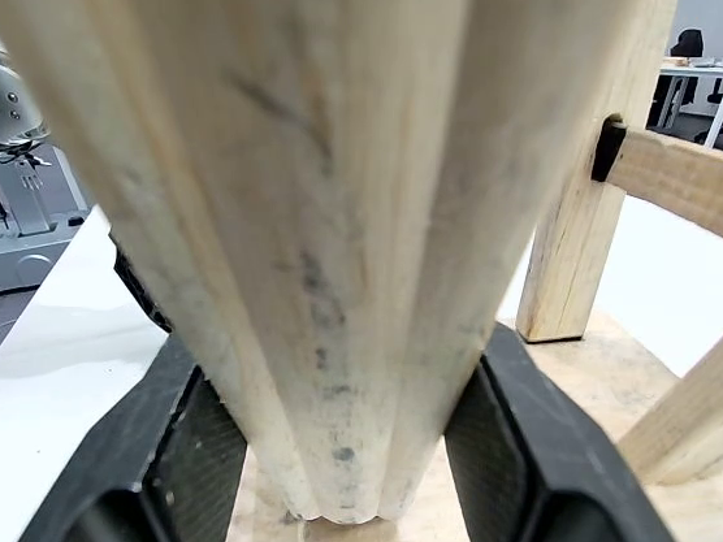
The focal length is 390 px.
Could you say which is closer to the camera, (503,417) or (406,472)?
(503,417)

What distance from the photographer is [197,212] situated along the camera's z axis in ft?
0.132

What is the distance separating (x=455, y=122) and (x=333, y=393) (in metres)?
0.042

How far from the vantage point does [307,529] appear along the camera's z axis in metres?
0.129

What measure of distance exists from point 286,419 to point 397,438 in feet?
0.069

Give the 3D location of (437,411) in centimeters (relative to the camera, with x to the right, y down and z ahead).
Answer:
(1.3, 2.5, 6.9)

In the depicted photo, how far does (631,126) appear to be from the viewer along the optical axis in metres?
0.175

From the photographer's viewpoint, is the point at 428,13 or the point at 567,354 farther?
the point at 567,354

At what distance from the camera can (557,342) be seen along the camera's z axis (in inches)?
9.67

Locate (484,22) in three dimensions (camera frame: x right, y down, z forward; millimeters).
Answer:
(10, -19, 32)

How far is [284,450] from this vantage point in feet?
0.254

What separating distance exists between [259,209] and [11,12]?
0.024 metres

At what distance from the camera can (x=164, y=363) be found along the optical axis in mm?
65

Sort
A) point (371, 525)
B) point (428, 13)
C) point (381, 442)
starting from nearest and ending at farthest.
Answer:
point (428, 13) → point (381, 442) → point (371, 525)

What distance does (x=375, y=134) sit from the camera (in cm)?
3.6

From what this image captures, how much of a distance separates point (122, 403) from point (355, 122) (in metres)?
0.055

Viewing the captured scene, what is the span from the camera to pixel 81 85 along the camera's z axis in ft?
0.107

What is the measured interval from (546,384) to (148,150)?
62mm

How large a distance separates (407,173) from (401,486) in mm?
84

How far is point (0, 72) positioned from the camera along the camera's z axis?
226 mm

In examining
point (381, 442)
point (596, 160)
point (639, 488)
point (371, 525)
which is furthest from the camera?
point (596, 160)

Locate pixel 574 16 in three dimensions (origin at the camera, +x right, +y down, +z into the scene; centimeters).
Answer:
(1.7, -2.0, 3.3)

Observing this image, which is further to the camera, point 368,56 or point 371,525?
point 371,525
